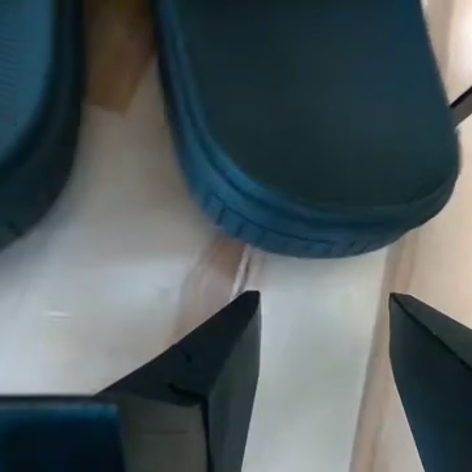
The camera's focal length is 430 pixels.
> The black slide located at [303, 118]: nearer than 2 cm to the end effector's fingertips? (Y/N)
N.
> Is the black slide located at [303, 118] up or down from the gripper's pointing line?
Up.
